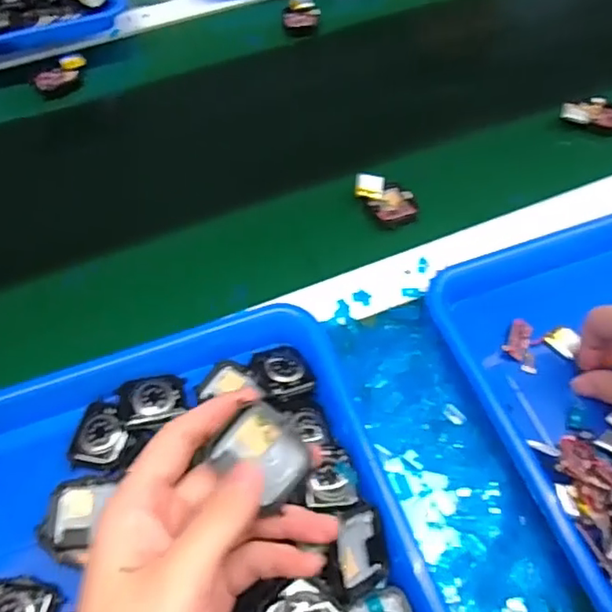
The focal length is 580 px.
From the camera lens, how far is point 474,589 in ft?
1.147

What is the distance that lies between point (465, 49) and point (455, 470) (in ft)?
3.172

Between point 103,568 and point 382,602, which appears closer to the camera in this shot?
point 103,568

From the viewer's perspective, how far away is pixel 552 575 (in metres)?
0.355

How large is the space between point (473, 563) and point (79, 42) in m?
0.610

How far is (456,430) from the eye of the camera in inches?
15.52

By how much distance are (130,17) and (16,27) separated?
127 millimetres

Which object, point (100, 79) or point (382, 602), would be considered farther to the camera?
point (100, 79)

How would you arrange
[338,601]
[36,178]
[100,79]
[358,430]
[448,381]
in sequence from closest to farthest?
[338,601] → [358,430] → [448,381] → [36,178] → [100,79]

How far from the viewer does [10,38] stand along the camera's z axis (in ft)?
1.879

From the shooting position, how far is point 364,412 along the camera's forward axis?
1.307 ft

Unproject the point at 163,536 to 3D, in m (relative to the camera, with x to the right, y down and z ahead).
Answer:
(-0.057, 0.091, 0.236)

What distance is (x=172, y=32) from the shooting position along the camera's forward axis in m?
0.629

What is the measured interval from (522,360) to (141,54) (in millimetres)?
505

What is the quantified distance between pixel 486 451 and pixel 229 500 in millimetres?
208

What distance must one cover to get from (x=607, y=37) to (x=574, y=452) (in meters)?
1.511

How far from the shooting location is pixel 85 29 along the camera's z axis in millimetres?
597

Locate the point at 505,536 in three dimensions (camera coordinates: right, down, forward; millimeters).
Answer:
(119, 138, 364)

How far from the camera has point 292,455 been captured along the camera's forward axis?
0.275 meters

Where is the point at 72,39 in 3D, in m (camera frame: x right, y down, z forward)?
(-0.252, -0.288, 0.599)

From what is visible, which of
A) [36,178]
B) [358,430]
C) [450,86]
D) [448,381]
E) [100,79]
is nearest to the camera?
[358,430]

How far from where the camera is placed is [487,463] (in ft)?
1.265

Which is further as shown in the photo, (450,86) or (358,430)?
(450,86)
